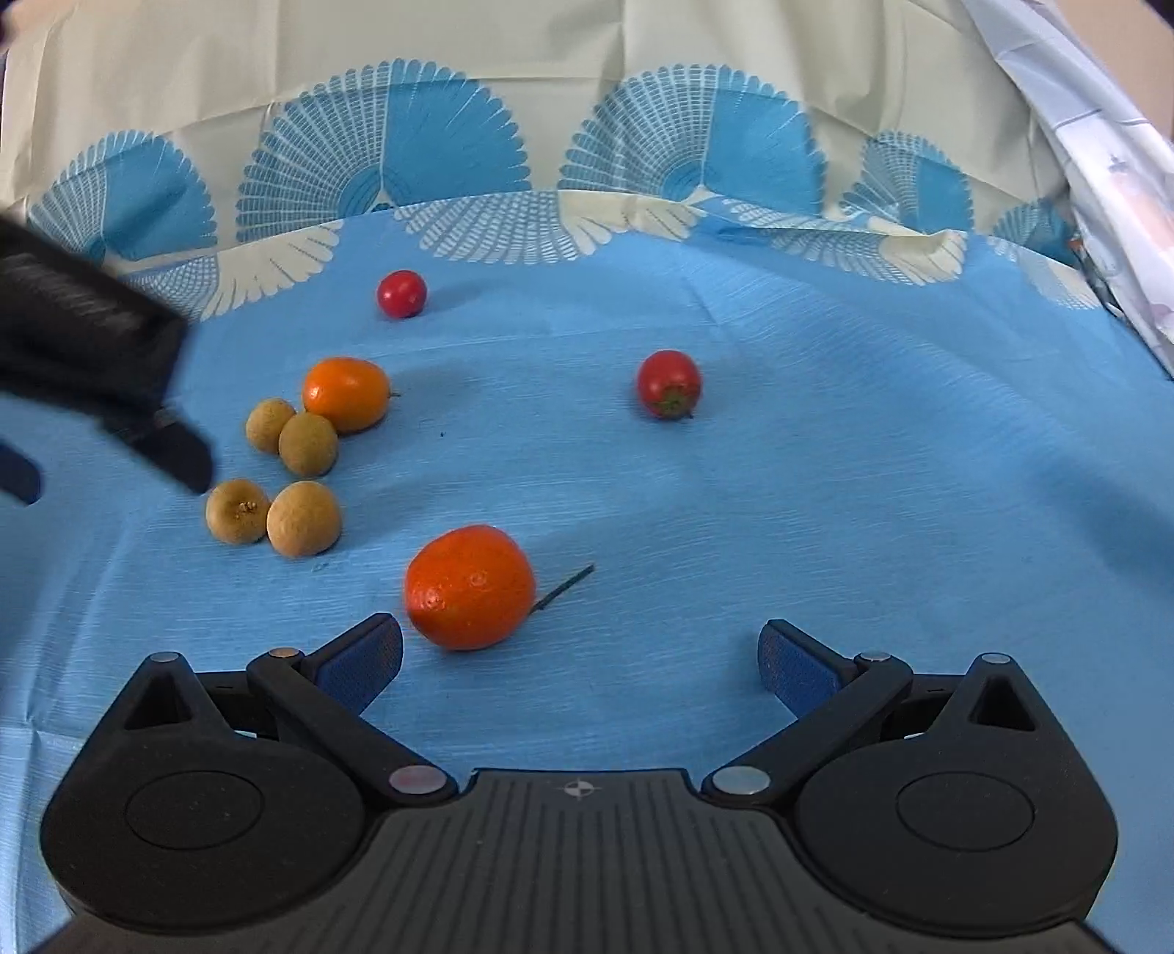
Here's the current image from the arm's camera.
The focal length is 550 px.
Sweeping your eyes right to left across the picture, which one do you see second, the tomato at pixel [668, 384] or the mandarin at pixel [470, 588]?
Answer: the mandarin
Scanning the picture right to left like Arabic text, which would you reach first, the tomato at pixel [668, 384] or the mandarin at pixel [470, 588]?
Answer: the tomato
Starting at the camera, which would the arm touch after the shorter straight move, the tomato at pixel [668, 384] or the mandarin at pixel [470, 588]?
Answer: the mandarin
